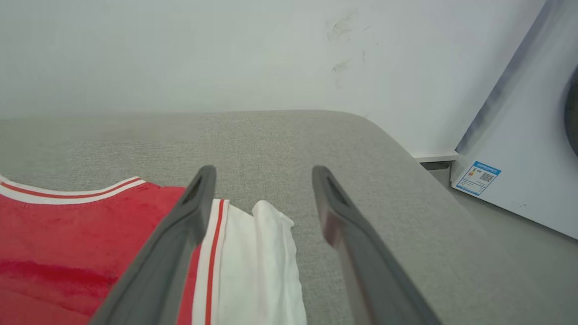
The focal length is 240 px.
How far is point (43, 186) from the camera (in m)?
0.238
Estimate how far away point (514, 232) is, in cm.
67.7
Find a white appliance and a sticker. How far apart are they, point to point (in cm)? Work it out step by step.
White appliance: at (531, 147), depth: about 61.5 cm
Sticker: at (478, 177), depth: about 73.2 cm
Offset in the image plane: about 10.4 cm
Depth offset = 73.2 - 61.5 = 11.7 cm
Distance = sqrt(offset in the image plane^2 + depth offset^2) = sqrt(10.4^2 + 11.7^2) = 15.7 cm
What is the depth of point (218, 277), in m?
0.183
